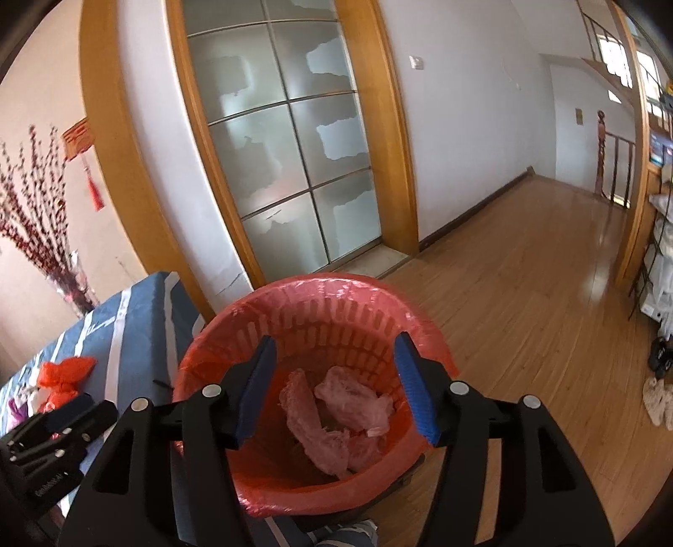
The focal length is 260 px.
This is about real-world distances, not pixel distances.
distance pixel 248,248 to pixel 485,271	1.30 meters
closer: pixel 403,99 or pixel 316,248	Pixel 403,99
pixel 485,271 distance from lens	1.37 meters
